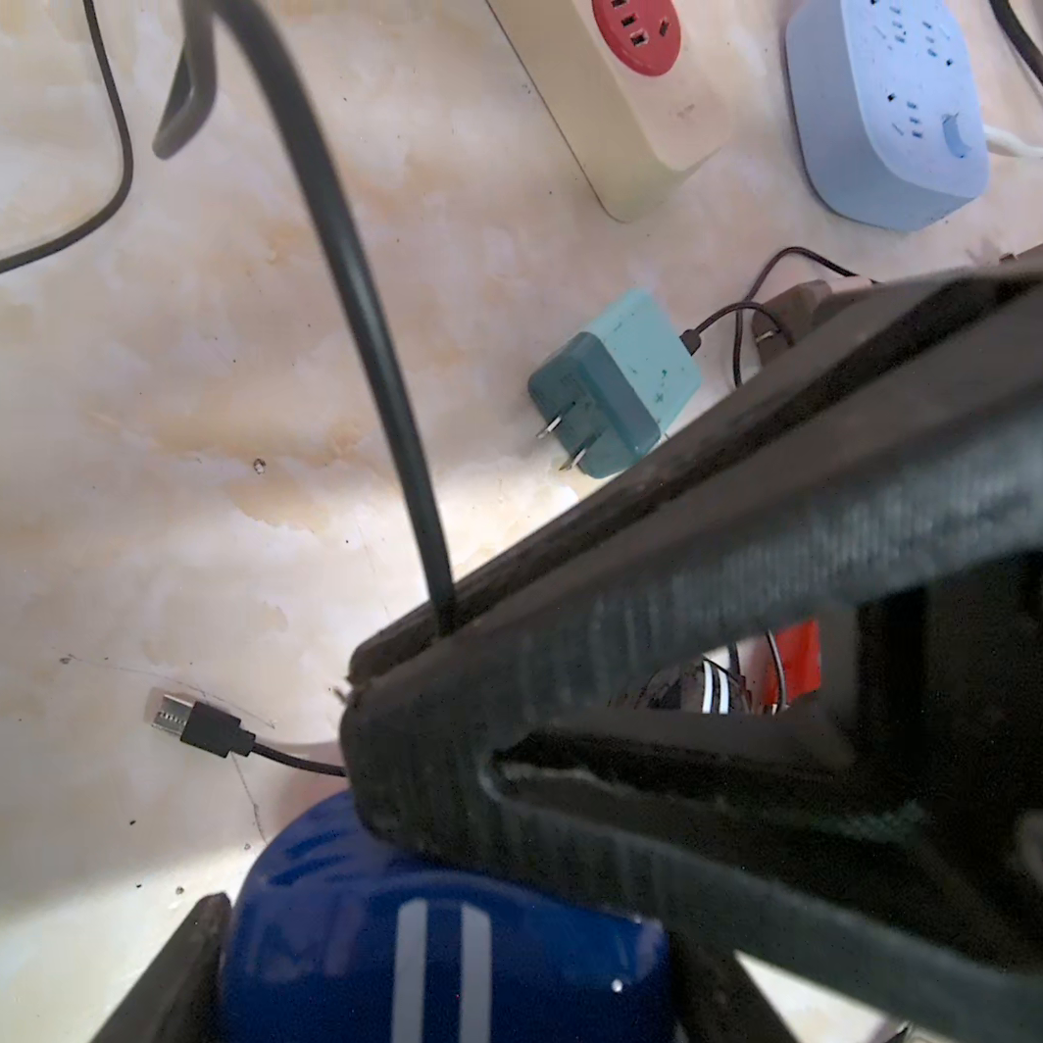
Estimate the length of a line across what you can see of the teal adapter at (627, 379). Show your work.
Real size ≈ 5.1 cm
Opposite edges: (557, 440), (679, 336)
Size in pixels = √((679 - 557)² + (440 - 336)²) = 160 px
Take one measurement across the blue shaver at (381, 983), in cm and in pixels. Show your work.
Real size ≈ 4.9 cm
Opposite edges: (219, 983), (670, 983)
Size in pixels = 670 - 219 = 451 px
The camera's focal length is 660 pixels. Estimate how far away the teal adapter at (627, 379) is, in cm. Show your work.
Distance from the camera = focal length · real size / size in pixels = 660 · 5.1 / 160 = 21.0 cm
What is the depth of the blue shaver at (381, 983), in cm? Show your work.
Distance from the camera = focal length · real size / size in pixels = 660 · 4.9 / 451 = 7.2 cm
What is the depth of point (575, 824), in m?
0.07
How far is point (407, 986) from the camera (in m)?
0.07
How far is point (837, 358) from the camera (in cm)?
6.8
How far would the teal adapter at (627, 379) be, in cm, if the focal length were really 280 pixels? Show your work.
Distance from the camera = focal length · real size / size in pixels = 280 · 5.1 / 160 = 8.9 cm
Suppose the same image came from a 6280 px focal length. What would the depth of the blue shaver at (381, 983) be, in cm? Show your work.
Distance from the camera = focal length · real size / size in pixels = 6280 · 4.9 / 451 = 68.2 cm
